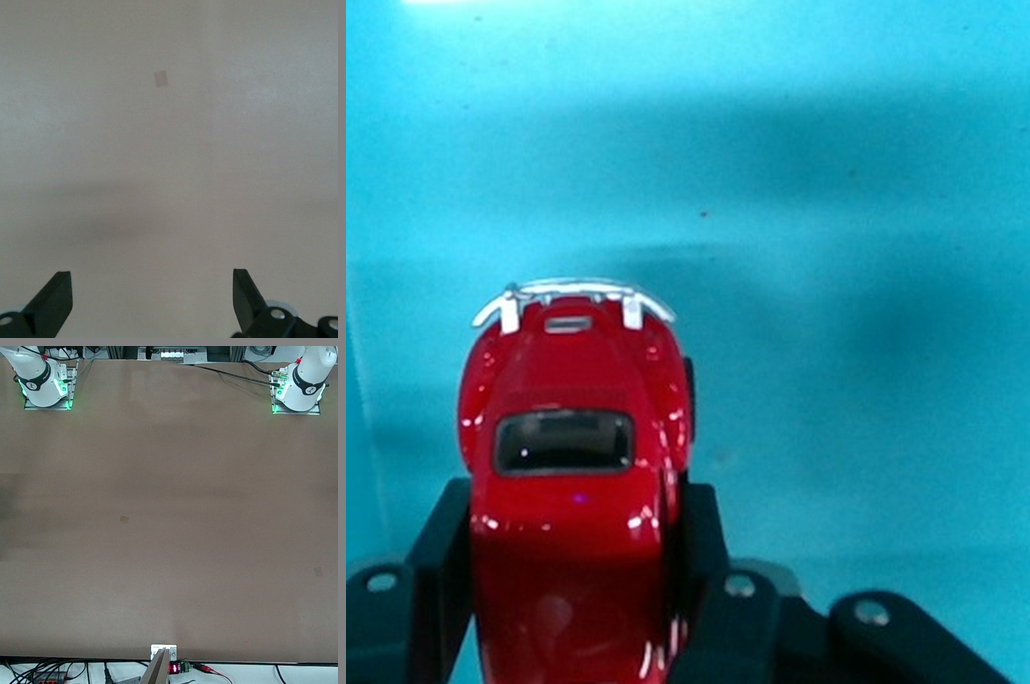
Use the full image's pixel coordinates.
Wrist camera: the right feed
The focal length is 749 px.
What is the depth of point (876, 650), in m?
0.10
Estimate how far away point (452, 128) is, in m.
0.21
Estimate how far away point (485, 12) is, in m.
0.20
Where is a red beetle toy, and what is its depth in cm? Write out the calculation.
Pixel: (572, 503)
Opposite edges: (470, 499), (680, 499)
Span in pixels = 680 - 470 = 210 px
Real span ≈ 3.8 cm
Distance from the camera = focal length · real span / span in pixels = 749 · 3.8 / 210 = 13.6 cm
